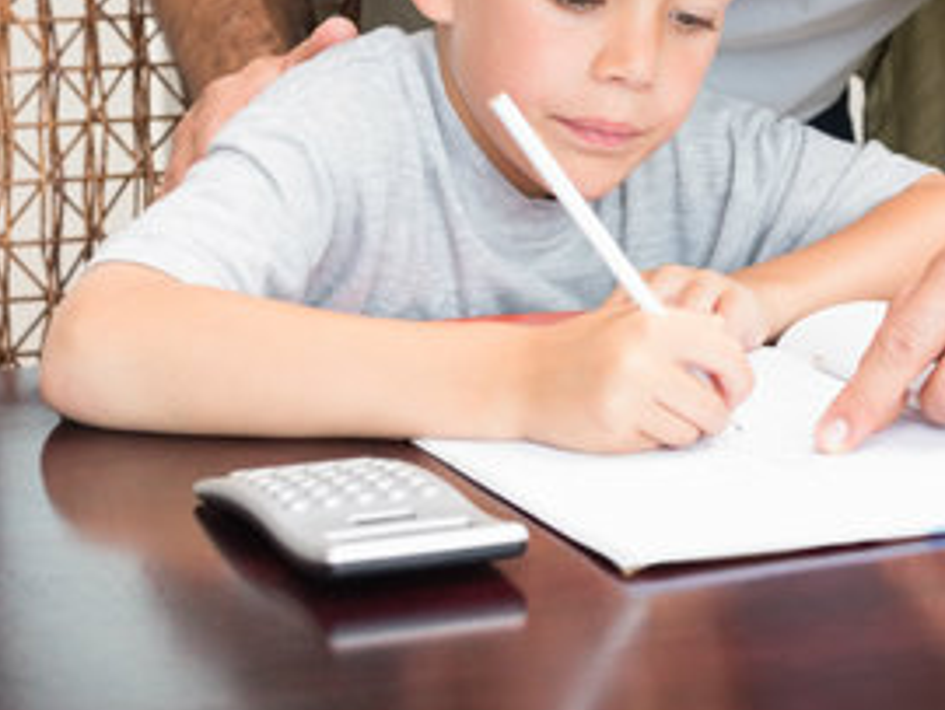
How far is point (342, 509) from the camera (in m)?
0.925
